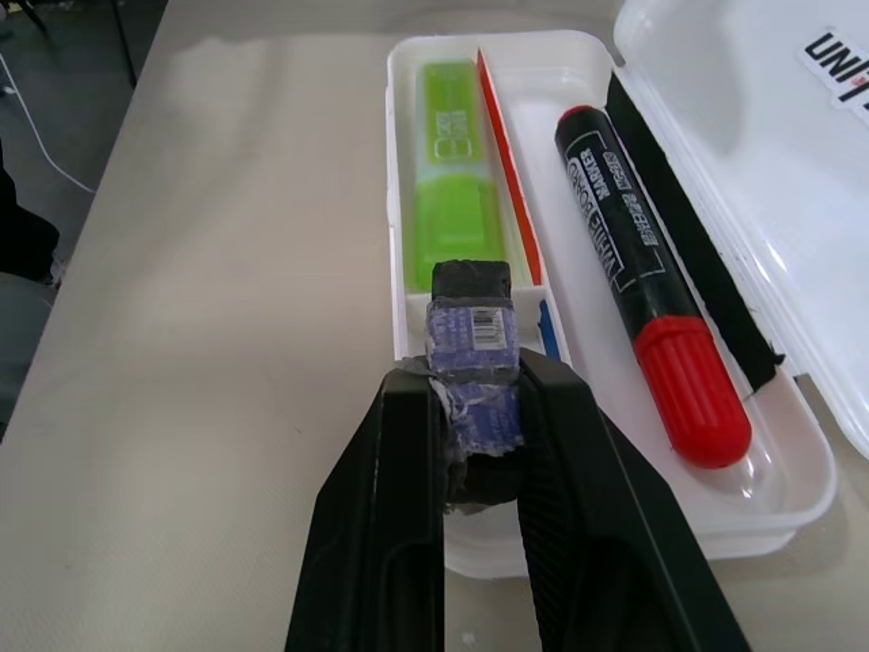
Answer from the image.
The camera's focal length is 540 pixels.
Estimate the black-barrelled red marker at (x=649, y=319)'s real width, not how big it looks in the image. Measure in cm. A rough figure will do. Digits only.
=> 2
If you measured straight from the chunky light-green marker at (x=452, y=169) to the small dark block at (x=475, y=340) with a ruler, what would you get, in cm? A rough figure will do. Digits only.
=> 10
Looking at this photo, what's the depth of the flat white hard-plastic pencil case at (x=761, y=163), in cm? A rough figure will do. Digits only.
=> 17
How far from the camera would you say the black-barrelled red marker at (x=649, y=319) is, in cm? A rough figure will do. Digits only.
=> 14
